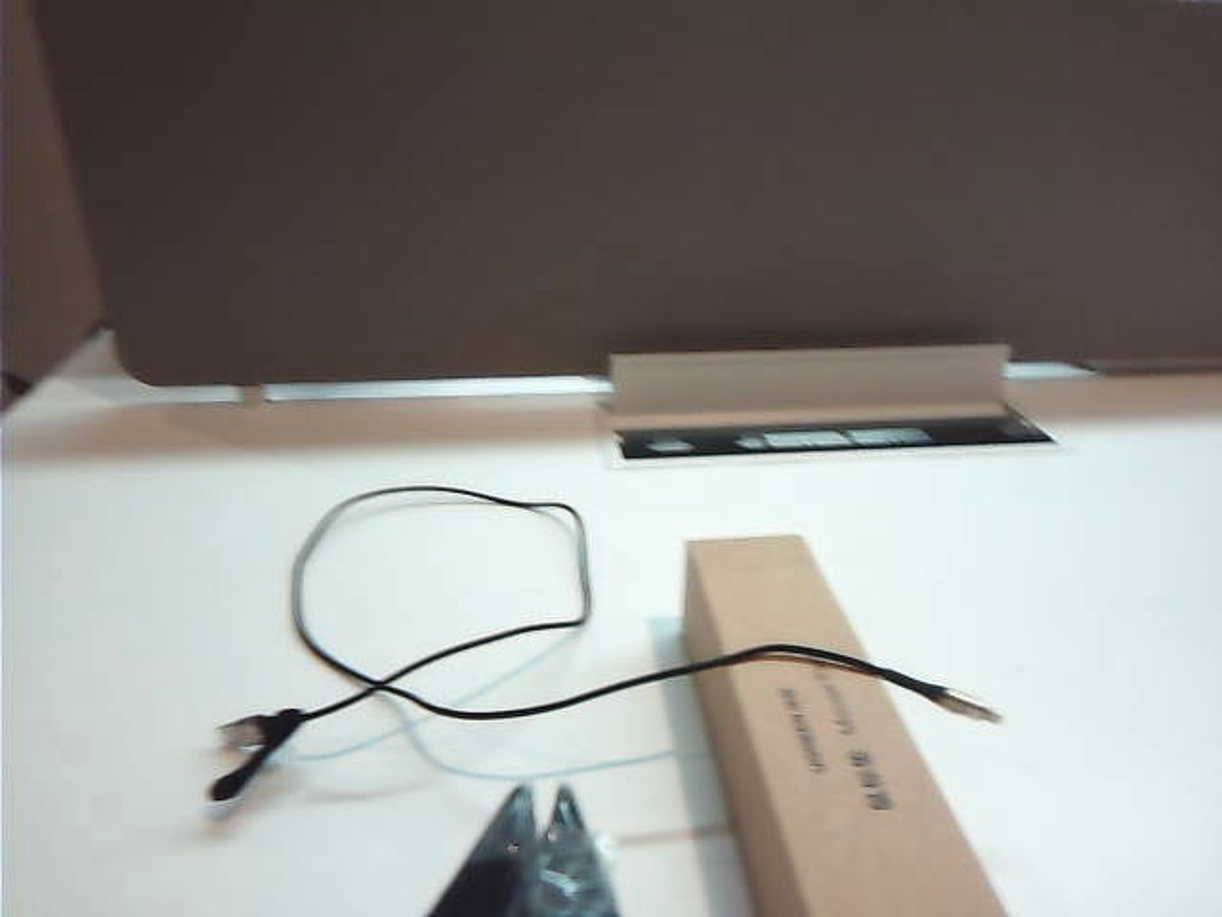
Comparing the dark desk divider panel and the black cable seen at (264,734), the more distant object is the dark desk divider panel.
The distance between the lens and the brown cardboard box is 315 millimetres.
